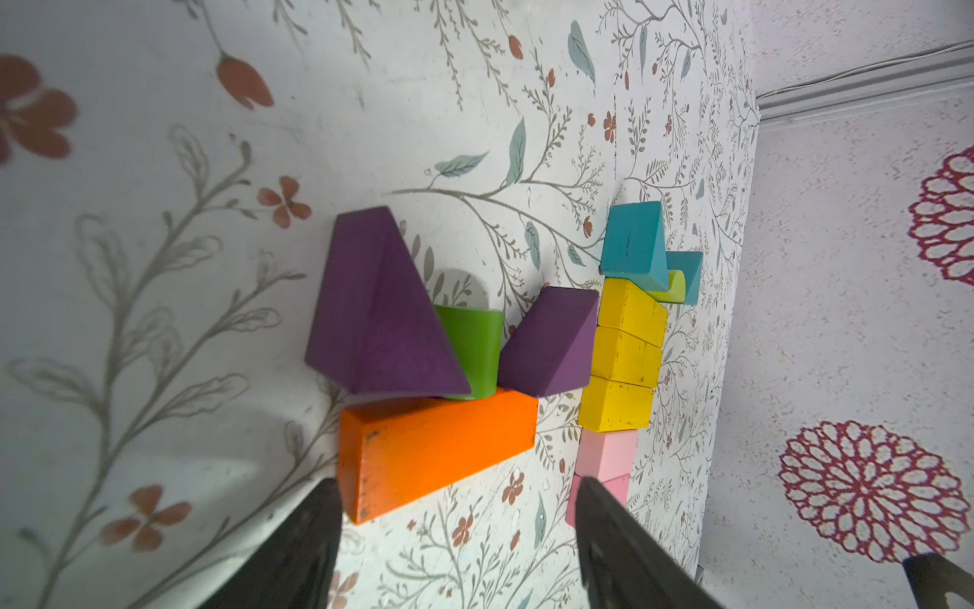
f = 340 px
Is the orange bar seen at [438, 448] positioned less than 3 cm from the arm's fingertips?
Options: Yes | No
Yes
